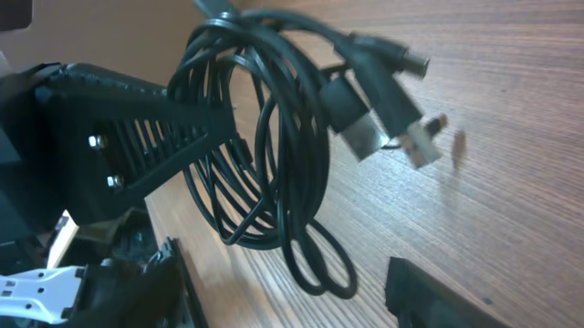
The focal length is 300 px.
Question: distance the point at (162,15) and the point at (510,205)
In cm, please.
Answer: 86.4

Question: what is distance of the point at (162,15) to the camera
In cm, please.
Answer: 78.1

Question: From this vantage point, how far off is the point at (212,83), in cm?
Answer: 14.2

Question: Is the point at (510,205) or is the point at (29,245) the farther one from the camera?
Answer: point at (510,205)

Question: Range to the point at (469,171), in cm?
Answer: 26.1

Question: The point at (313,46) vs the point at (32,276): is the first one nearer the camera? Reply YES or NO.
Answer: NO

Question: In three-dimensional space, how far apart are the point at (32,276) and the point at (469,171), in cm?
Answer: 49.3

